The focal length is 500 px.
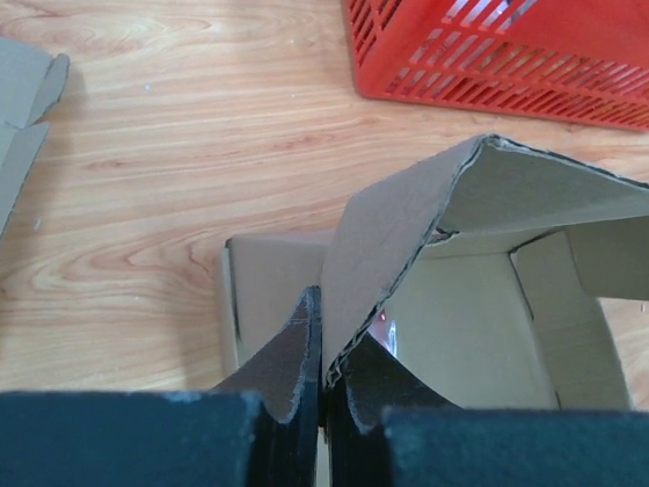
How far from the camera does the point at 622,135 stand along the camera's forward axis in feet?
1.809

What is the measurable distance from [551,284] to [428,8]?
22.6cm

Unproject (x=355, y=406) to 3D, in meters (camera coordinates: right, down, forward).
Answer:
(0.004, 0.023, 0.071)

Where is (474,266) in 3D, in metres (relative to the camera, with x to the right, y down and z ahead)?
(0.124, 0.019, 0.413)

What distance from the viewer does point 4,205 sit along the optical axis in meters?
0.308

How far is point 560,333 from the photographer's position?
1.277ft

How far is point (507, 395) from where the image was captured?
0.385 m

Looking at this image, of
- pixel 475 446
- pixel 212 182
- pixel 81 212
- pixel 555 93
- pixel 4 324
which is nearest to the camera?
pixel 475 446

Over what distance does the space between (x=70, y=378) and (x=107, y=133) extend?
0.163 metres

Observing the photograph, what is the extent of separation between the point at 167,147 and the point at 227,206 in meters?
0.060

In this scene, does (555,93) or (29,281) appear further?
(555,93)

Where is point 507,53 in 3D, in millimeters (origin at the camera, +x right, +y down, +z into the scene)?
(137, -142, 372)

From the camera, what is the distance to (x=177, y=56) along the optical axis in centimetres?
38.3

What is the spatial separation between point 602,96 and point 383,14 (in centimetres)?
23.3

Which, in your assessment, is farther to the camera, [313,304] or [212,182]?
[212,182]

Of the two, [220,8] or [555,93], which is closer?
[220,8]

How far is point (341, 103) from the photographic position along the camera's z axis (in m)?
0.425

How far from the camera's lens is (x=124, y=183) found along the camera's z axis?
339 mm

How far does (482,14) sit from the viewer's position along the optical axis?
32.3 cm

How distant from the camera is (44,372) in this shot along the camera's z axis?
0.948ft

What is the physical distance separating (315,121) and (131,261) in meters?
0.184

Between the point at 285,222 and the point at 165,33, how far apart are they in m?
0.175

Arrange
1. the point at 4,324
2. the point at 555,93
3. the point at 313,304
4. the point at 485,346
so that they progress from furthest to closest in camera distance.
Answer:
the point at 555,93
the point at 485,346
the point at 4,324
the point at 313,304
